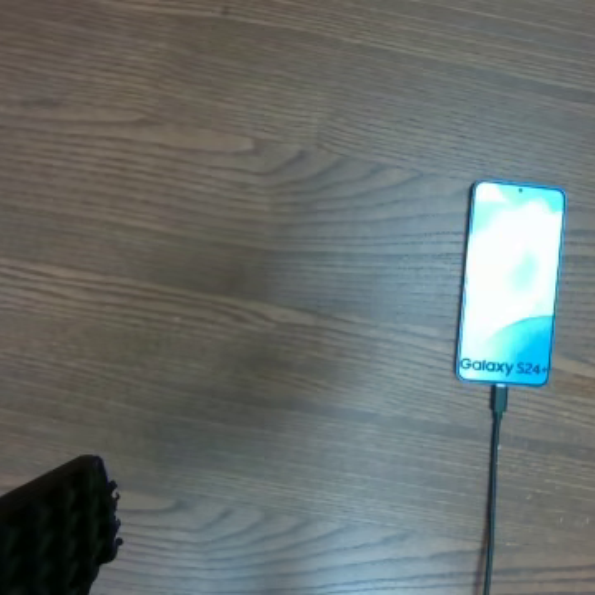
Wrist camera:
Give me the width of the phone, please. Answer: approximately 0.074 m
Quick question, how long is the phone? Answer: approximately 0.156 m
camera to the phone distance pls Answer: approximately 0.421 m
